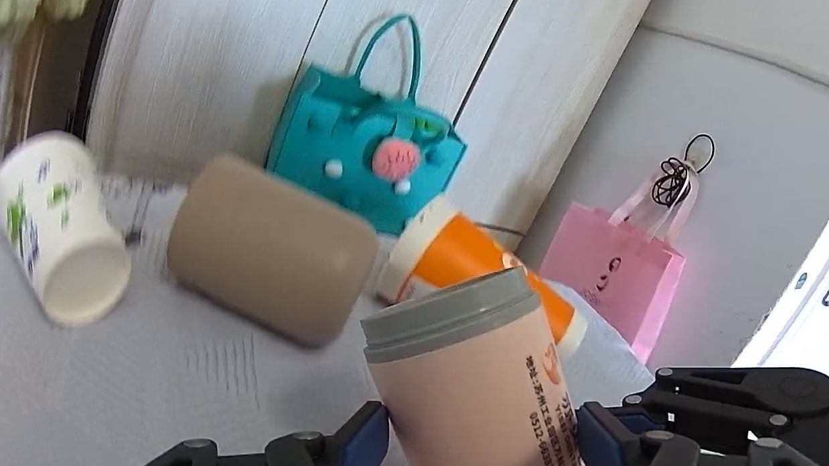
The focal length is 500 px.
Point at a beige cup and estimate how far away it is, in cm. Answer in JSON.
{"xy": [463, 362], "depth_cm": 13.0}
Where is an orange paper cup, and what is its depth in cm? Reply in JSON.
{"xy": [440, 250], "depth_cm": 31.7}
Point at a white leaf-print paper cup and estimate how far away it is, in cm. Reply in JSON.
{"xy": [70, 254], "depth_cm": 16.5}
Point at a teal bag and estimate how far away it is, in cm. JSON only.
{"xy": [377, 154], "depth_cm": 72.3}
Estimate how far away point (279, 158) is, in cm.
68.9
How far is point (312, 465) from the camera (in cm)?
9.0
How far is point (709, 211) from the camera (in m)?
0.91
